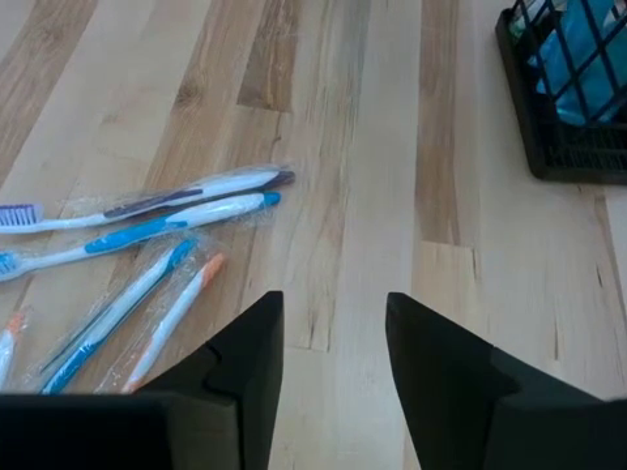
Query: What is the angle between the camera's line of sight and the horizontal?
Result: 64 deg
